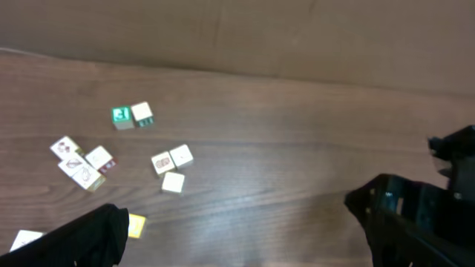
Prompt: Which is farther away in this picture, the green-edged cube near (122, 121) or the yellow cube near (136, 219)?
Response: green-edged cube

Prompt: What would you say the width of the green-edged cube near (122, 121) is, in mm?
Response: 33

